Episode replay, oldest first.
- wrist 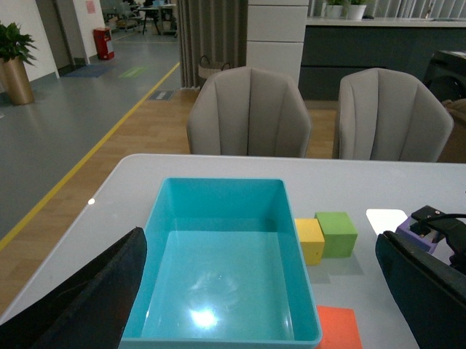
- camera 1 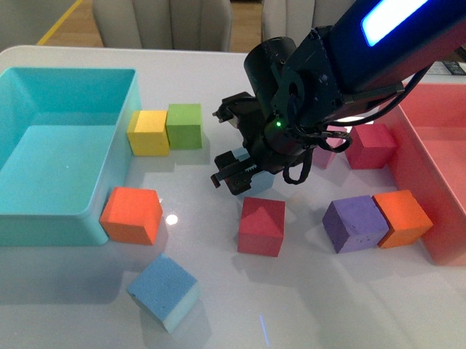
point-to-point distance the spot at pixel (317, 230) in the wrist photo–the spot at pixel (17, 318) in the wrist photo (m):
0.502
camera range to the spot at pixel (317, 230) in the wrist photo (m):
0.519
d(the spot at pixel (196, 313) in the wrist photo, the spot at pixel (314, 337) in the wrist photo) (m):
0.195
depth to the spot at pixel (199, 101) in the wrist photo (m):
0.947
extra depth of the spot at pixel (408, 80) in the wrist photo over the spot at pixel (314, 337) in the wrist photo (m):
0.646
